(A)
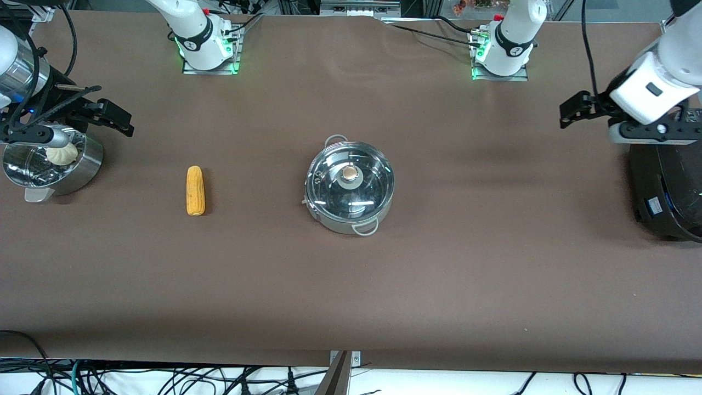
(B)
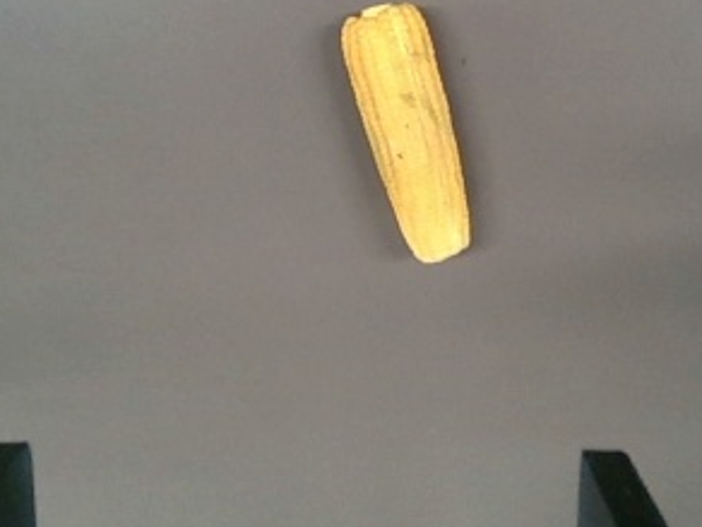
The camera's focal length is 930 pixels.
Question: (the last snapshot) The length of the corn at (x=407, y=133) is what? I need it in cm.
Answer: 15.7 cm

